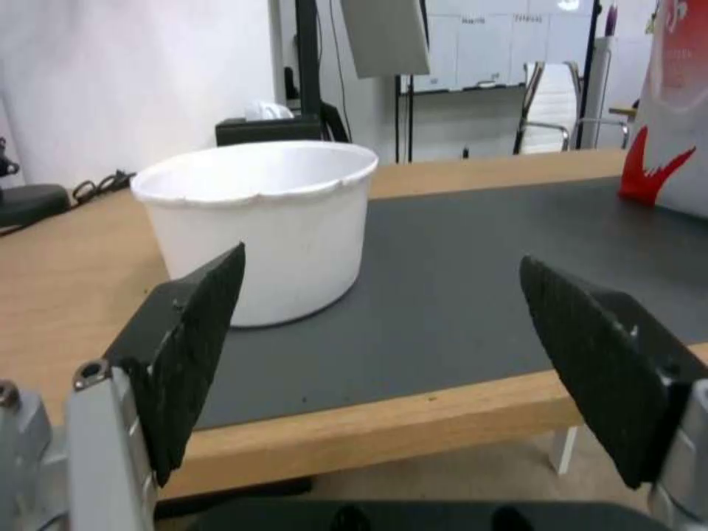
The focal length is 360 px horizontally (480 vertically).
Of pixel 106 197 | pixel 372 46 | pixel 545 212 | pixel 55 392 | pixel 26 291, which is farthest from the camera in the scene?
pixel 372 46

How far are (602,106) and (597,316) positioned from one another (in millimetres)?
3722

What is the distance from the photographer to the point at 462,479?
1139 millimetres

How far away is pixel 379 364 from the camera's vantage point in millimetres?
265

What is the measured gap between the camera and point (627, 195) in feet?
1.840

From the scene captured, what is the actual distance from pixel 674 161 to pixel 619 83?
127.70 inches

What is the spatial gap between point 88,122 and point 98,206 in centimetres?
19.7

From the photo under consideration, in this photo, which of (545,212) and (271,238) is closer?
(271,238)

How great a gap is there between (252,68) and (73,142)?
1.307ft

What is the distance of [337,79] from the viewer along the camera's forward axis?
2.887 meters

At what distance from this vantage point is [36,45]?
70.0 cm

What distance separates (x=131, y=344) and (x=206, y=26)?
0.802 m

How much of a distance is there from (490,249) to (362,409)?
10.16 inches

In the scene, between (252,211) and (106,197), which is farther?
(106,197)

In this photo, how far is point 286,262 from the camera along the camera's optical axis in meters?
0.283

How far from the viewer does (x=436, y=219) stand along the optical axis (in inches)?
20.24

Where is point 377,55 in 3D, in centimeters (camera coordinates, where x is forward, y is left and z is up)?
(193.9, -13.0, 86.3)

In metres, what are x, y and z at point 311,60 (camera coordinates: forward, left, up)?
(0.902, 0.106, 0.391)

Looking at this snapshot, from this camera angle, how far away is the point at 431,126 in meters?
3.133

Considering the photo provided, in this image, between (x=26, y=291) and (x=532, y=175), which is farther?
(x=532, y=175)

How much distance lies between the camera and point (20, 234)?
20.98 inches

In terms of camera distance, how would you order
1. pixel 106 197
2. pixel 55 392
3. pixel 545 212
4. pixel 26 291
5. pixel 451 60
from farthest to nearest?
pixel 451 60 > pixel 106 197 > pixel 545 212 > pixel 26 291 > pixel 55 392

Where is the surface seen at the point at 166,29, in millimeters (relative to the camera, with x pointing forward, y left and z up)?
(724, 383, 365)
